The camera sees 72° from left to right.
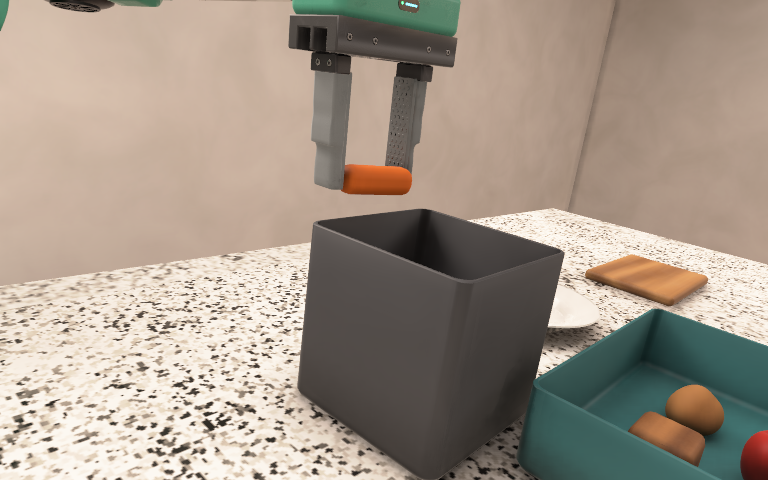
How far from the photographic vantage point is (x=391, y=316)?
31.7 centimetres

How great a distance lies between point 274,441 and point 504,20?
10.166 feet

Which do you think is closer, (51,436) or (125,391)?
(51,436)

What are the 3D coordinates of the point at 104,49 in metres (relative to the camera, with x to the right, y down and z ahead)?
(-0.846, -0.577, 1.616)

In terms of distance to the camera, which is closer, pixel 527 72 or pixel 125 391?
pixel 125 391

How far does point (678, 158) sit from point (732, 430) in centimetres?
385.0

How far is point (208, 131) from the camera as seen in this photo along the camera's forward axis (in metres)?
1.93

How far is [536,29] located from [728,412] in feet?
10.63

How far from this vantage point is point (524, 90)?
3371 mm

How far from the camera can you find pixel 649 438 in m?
0.32

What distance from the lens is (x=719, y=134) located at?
11.681 ft

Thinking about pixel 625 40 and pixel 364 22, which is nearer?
pixel 364 22

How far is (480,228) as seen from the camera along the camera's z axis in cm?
41.7

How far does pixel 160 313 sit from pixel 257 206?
172.6 cm

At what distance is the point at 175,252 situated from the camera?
1970mm

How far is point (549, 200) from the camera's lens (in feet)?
13.32

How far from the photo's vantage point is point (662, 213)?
12.650 ft

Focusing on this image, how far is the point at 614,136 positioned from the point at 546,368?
3.99 metres

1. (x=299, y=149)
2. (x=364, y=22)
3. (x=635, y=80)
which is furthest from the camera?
(x=635, y=80)

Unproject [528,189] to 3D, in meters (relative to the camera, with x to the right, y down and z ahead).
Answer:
(1.021, -0.357, 3.773)

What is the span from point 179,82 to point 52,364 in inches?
63.54

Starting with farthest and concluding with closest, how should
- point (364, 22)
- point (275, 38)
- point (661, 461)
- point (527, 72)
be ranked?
point (527, 72) → point (275, 38) → point (364, 22) → point (661, 461)

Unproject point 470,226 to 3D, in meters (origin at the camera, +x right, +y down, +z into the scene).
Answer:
(0.069, -0.011, 0.423)
